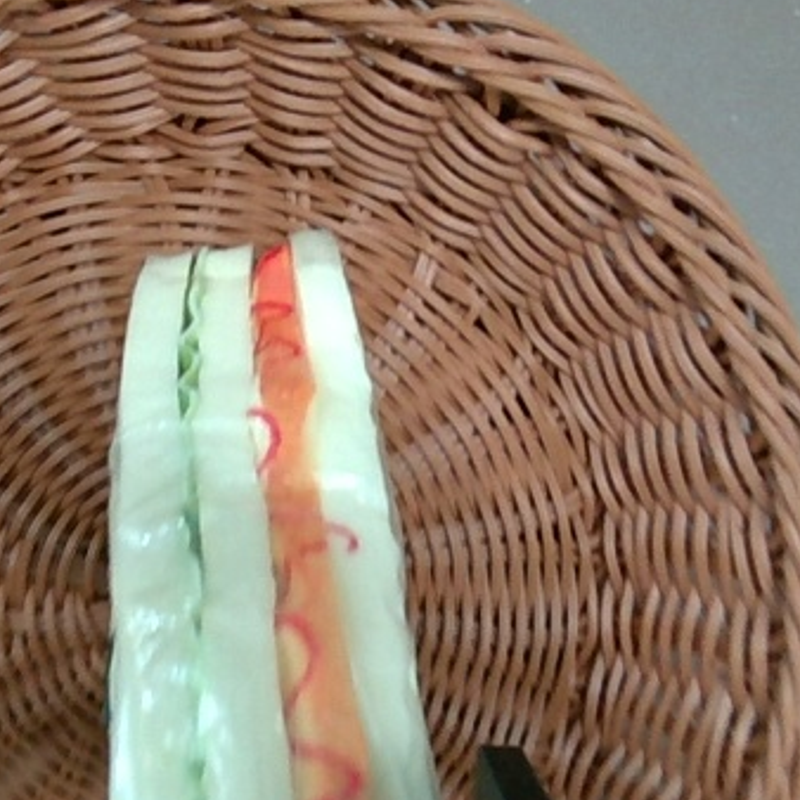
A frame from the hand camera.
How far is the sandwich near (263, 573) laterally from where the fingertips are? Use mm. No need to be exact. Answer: right by 9
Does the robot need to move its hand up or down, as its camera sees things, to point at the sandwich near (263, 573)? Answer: up
